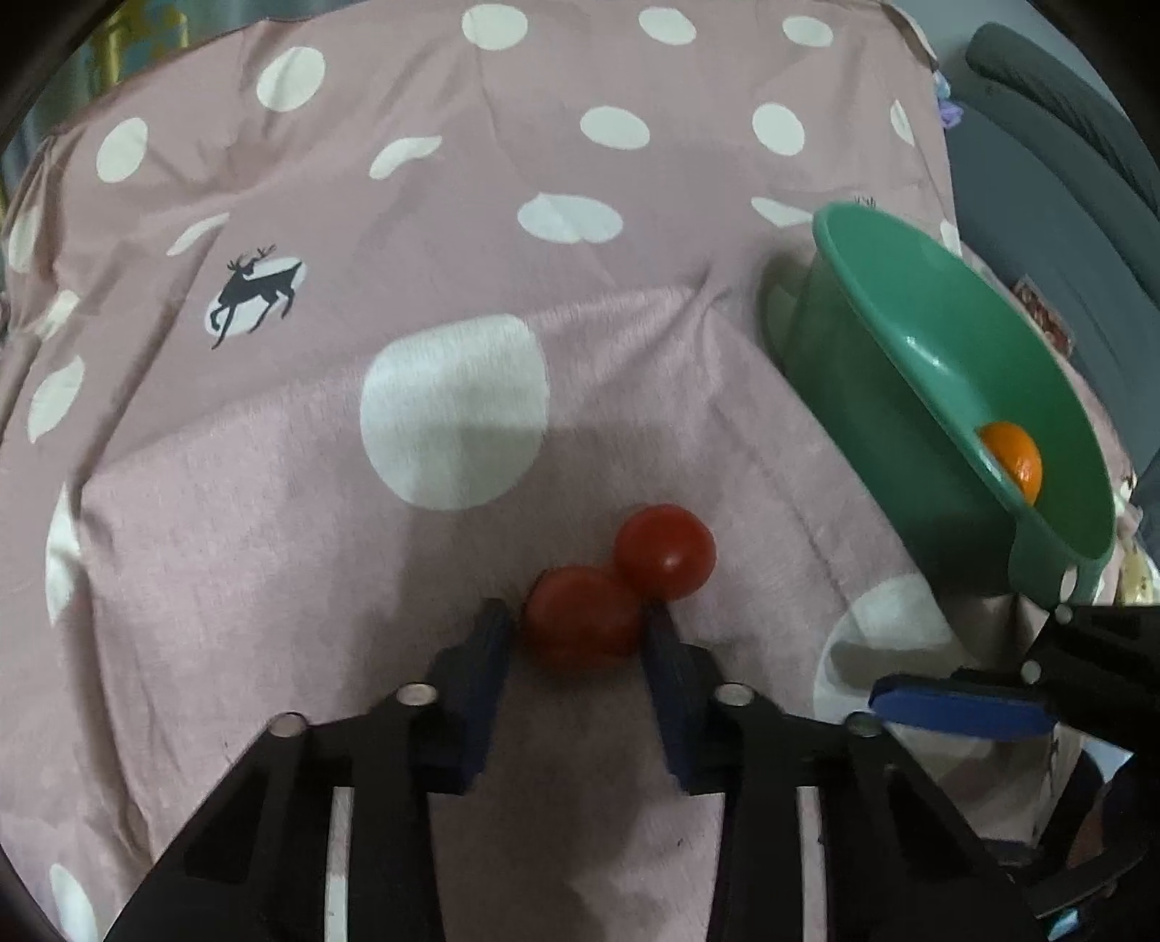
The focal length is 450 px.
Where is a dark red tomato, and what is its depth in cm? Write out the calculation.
Position in the image: (666, 554)
Opposite edges: (629, 517), (700, 587)
Size in the image = √((700 - 629)² + (587 - 517)²) = 100 px
True size ≈ 2.9 cm
Distance from the camera = focal length · true size / size in the image = 450 · 2.9 / 100 = 13.1 cm
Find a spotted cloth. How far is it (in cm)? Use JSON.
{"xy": [376, 299], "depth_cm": 18.6}
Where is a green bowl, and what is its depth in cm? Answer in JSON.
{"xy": [904, 351], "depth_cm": 9.5}
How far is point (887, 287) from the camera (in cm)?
19.2
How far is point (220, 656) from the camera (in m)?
0.104
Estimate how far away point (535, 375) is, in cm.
15.3
